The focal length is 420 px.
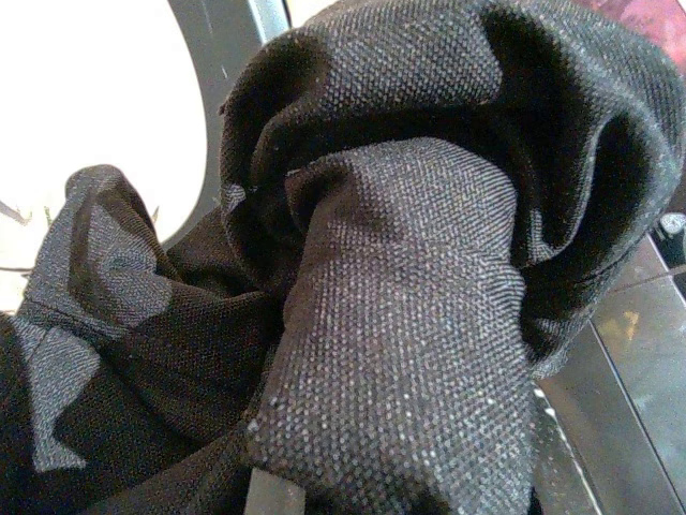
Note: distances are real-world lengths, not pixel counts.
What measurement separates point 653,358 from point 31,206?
39.4 centimetres

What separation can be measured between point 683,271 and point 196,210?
0.30 metres

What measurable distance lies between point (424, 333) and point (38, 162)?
0.32 metres

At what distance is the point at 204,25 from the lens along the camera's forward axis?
0.766ft

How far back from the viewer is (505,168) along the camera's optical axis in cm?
6.1

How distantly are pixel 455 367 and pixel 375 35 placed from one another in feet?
0.14

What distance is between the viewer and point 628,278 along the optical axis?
0.692 feet

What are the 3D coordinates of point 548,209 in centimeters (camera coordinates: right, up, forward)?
(3.1, 0.8, 6.2)

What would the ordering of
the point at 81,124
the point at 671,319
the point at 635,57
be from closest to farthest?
1. the point at 635,57
2. the point at 671,319
3. the point at 81,124

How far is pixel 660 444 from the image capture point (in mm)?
207

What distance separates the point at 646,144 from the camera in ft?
0.18

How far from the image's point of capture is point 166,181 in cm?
30.4

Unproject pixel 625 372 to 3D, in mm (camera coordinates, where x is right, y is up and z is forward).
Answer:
(147, -57, 214)

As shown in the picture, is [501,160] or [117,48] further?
[117,48]

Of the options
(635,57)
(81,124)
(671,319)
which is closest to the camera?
(635,57)

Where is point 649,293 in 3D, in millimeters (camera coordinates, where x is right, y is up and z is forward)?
(154, -16, 207)

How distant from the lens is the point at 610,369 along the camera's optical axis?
21.8cm

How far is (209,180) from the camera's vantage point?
299 millimetres

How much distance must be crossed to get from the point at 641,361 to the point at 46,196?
0.38 metres

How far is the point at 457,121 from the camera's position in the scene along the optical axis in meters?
0.06

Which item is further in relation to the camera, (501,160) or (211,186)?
(211,186)

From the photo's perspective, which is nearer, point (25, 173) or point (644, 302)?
point (644, 302)

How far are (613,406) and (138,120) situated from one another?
326 millimetres
